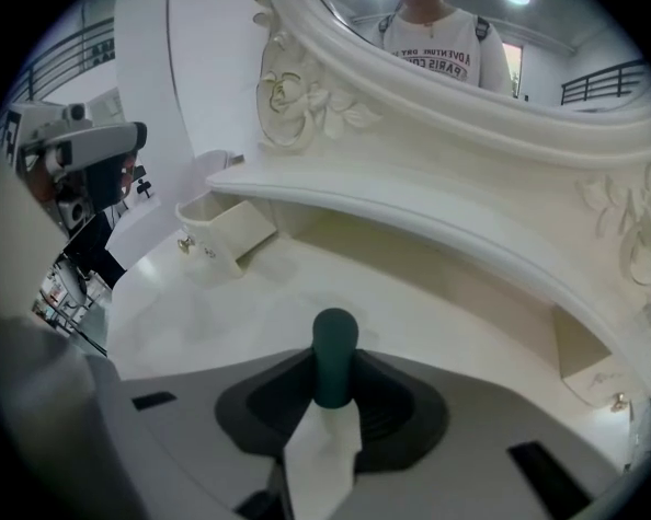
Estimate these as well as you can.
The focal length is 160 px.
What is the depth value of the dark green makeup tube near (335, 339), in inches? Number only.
4.0
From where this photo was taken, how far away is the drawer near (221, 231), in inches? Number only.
6.5
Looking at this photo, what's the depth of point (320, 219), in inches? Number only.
10.3
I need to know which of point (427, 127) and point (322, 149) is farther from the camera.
point (322, 149)
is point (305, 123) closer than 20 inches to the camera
Yes.
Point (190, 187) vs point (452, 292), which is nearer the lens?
point (452, 292)
